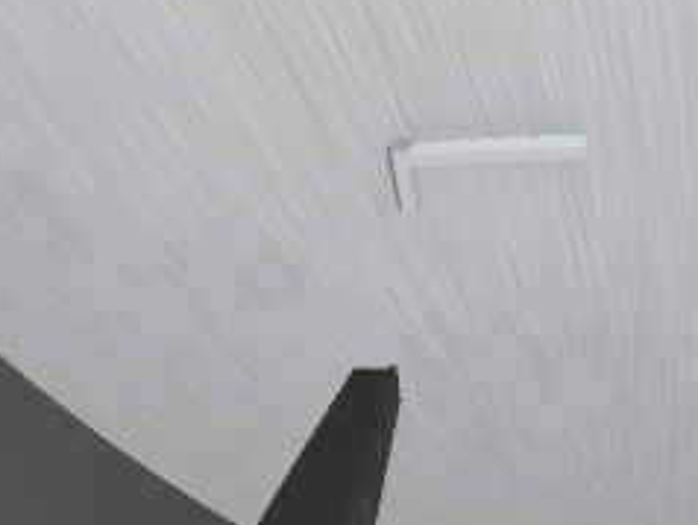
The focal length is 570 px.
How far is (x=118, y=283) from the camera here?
0.24 meters

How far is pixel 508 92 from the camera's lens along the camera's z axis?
0.15 metres

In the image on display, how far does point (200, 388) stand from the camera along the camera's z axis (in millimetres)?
289

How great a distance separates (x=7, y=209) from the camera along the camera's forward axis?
0.21 meters

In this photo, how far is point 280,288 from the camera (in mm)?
226

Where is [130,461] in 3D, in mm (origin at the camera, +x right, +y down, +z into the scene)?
(-267, 220, 616)

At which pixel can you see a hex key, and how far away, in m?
(470, 151), 0.161 m

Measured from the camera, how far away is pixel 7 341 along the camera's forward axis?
28.8 cm

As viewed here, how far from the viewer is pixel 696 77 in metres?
0.14

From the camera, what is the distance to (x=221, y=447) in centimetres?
33.6

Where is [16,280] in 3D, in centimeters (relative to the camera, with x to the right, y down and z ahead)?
(-16.2, 0.3, 24.7)
